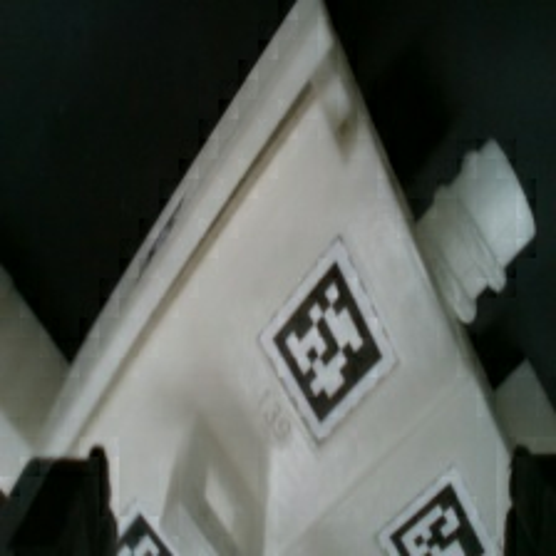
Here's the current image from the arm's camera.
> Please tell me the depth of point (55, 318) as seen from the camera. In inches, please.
6.4 in.
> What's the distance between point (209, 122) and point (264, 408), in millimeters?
65 mm.
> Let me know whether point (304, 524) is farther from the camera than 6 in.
No.
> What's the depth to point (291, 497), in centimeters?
11.6 cm.
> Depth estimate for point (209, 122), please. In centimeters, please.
14.2 cm.
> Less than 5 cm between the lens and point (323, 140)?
No.
